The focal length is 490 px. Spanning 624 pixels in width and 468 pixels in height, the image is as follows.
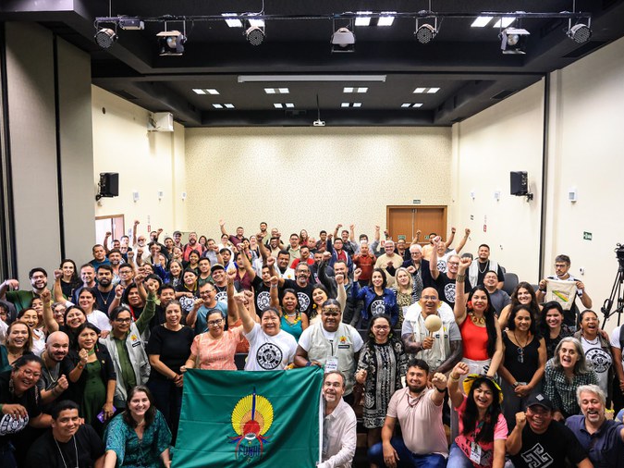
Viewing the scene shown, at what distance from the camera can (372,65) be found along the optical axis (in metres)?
8.68

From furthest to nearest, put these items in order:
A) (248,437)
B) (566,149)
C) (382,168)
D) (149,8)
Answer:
1. (382,168)
2. (566,149)
3. (149,8)
4. (248,437)

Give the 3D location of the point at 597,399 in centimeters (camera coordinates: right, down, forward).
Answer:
(211, 122, 360)

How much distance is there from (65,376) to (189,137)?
13.2 meters

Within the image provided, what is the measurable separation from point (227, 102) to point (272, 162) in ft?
8.91

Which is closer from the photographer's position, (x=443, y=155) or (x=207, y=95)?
(x=207, y=95)

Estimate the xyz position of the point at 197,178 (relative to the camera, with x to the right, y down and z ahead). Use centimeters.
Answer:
(-378, -185, 1617)

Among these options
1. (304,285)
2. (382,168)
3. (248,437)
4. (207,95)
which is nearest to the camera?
(248,437)

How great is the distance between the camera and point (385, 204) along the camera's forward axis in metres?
16.1

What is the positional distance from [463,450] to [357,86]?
920 cm

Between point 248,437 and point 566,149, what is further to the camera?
point 566,149

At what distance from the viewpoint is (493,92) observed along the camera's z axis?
11.0m

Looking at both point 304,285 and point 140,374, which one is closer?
point 140,374

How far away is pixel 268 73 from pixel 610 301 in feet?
21.7

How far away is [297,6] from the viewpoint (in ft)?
22.2

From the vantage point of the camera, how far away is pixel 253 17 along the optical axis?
6.02m

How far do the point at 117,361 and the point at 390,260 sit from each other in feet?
15.0

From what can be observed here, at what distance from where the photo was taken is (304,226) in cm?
1621

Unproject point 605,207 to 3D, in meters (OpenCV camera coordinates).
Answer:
(4.52, -0.41, 7.50)

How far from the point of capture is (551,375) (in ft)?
13.7

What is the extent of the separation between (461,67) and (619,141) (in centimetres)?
287

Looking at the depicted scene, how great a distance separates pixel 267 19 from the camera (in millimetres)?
6798

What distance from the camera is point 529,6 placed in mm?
7001
